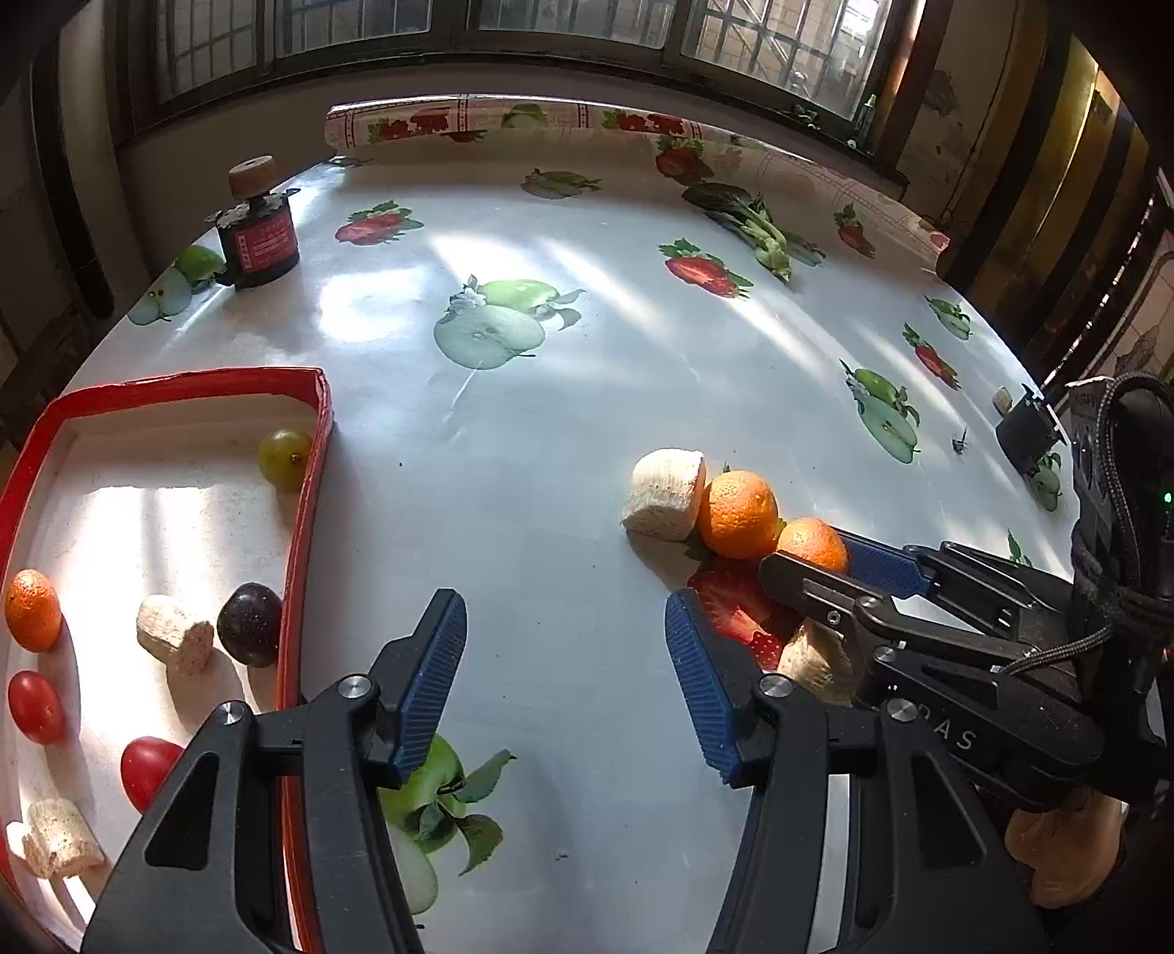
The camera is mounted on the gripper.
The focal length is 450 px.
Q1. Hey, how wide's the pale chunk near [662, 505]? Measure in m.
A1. Roughly 0.028 m

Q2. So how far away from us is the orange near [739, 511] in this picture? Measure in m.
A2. Roughly 0.160 m

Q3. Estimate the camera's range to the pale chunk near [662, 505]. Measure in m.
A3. Roughly 0.160 m

